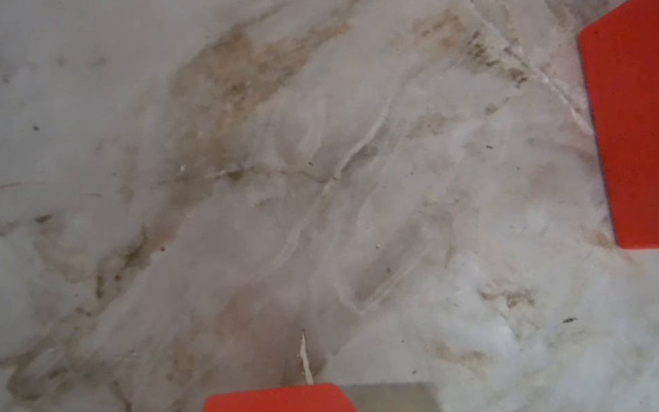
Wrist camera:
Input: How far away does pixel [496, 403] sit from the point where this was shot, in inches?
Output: 5 in
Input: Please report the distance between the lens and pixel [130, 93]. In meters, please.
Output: 0.11 m
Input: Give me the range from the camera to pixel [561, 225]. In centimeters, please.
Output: 14 cm
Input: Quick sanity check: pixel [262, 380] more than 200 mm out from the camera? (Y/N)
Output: N
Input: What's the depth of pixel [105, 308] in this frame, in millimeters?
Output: 108 mm
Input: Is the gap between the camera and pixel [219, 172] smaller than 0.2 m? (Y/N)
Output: Y
